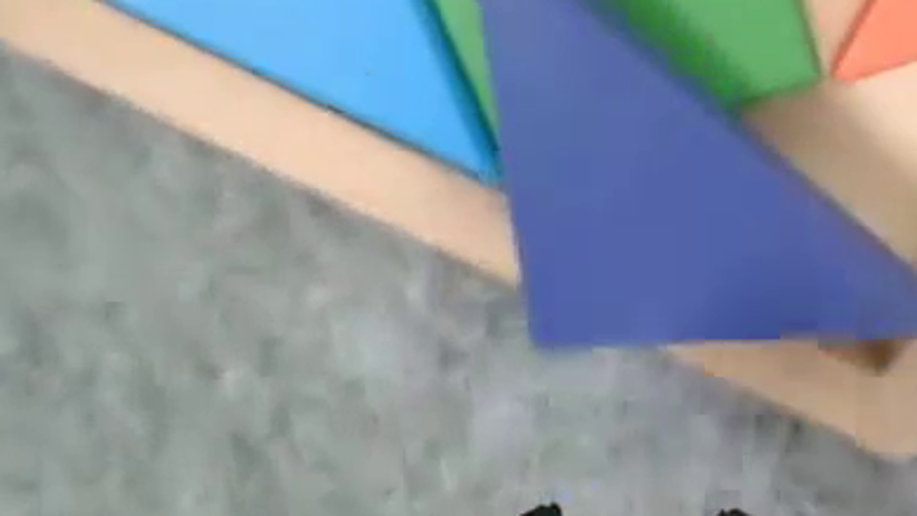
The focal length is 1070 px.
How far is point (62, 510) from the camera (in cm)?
16.8
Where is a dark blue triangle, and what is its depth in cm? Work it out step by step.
Location: (663, 201)
Edge pixels: (530, 328), (721, 107)
Apparent size = sqrt((721 - 530)^2 + (328 - 107)^2) = 292 px
True size ≈ 3.3 cm
Distance from the camera = focal length * true size / apparent size = 1070 * 3.3 / 292 = 12.1 cm
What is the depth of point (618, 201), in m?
0.115
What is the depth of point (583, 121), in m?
0.111
